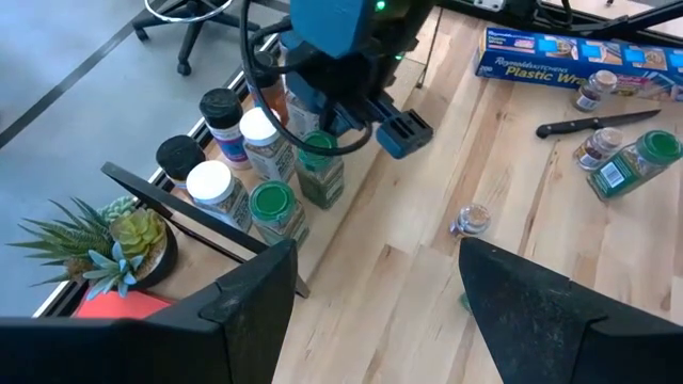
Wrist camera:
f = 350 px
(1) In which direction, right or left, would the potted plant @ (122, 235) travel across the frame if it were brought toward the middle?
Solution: Right
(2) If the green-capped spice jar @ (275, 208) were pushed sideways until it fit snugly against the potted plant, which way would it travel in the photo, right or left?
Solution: Left
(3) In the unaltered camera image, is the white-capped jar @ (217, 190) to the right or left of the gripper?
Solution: Left
